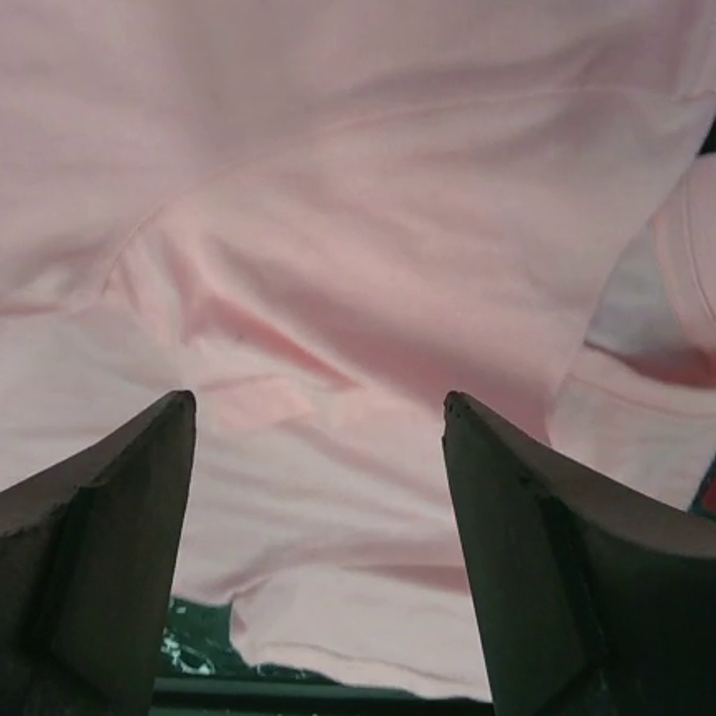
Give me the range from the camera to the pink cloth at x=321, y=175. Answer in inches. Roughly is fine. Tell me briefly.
Looks like 9 inches.
